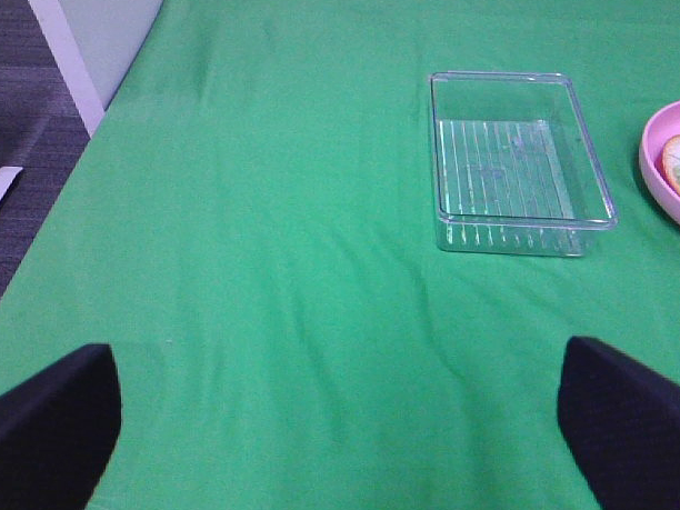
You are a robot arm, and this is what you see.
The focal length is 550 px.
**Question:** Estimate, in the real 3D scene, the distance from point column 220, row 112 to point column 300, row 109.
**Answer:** 8.3 centimeters

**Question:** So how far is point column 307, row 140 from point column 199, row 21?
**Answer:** 26.6 centimeters

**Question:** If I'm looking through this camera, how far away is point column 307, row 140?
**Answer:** 54.1 centimeters

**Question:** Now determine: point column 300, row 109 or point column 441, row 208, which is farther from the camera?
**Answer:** Point column 300, row 109

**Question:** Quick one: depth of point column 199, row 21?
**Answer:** 67.9 centimeters

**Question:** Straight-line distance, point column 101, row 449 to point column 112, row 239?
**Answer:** 38.2 centimeters

